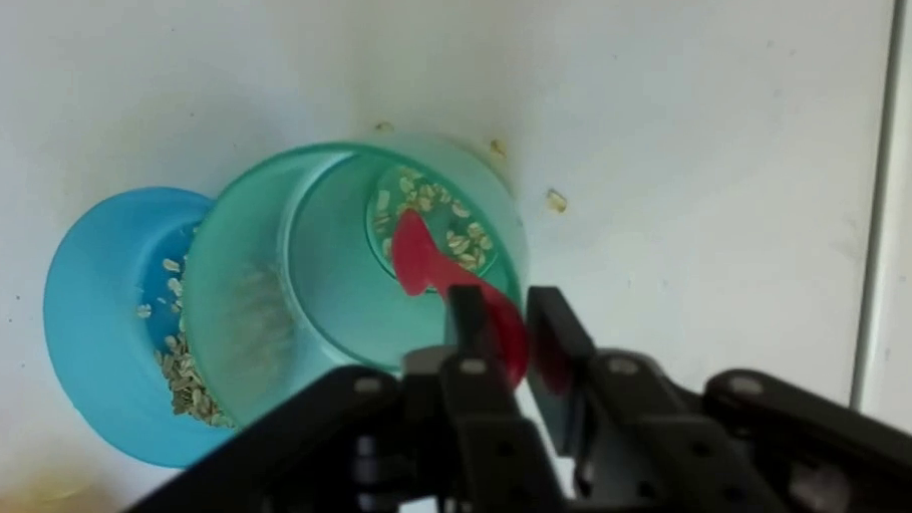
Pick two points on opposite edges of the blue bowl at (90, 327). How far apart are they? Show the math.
True span: about 11.6 cm
Opposite edges: (124, 193), (142, 461)
Span in pixels = sqrt((142 - 124)^2 + (461 - 193)^2) = 269 px
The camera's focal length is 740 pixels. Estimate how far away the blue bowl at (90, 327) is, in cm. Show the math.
Depth = focal length * true span / span in pixels = 740 * 11.6 / 269 = 31.9 cm
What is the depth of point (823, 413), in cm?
11.4
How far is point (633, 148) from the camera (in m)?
0.291
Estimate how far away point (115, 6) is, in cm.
34.6
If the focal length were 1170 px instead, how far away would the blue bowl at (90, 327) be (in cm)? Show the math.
Depth = focal length * true span / span in pixels = 1170 * 11.6 / 269 = 50.5 cm
